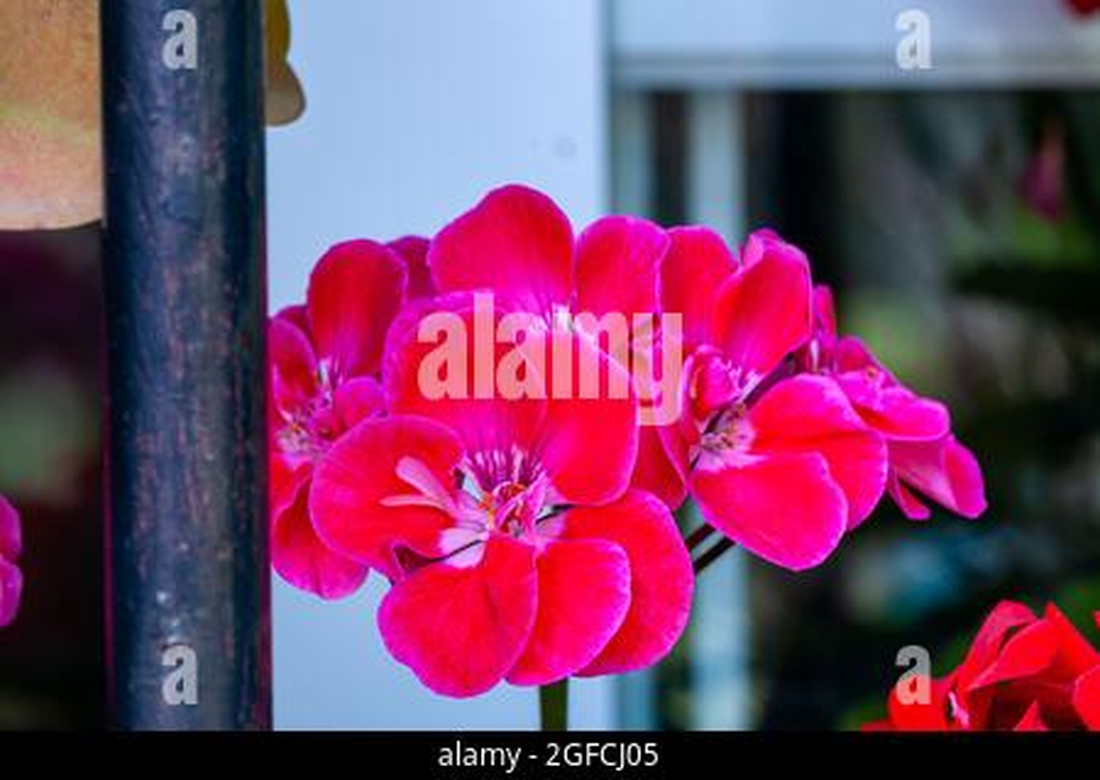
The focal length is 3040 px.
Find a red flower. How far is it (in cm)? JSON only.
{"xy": [507, 517], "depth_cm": 43.2}
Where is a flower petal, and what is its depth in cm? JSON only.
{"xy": [646, 578], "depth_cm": 42.5}
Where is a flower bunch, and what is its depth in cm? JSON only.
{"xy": [575, 436], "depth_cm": 43.1}
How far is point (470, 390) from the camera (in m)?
0.43
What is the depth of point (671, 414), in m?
0.43
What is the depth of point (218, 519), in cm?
39.3
